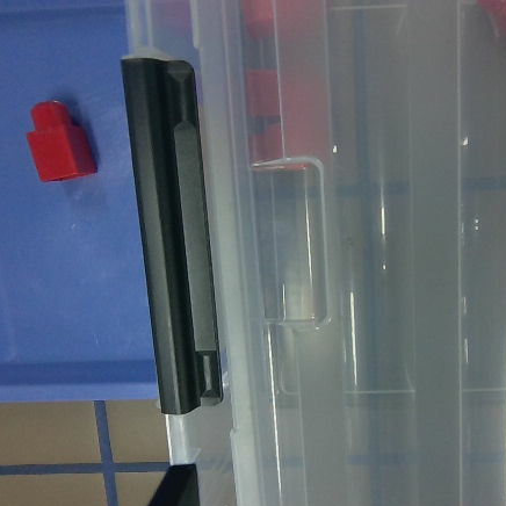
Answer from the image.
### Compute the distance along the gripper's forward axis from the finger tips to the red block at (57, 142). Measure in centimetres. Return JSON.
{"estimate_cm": 26.1}

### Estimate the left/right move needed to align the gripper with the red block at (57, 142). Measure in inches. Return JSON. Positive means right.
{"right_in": -8.3}

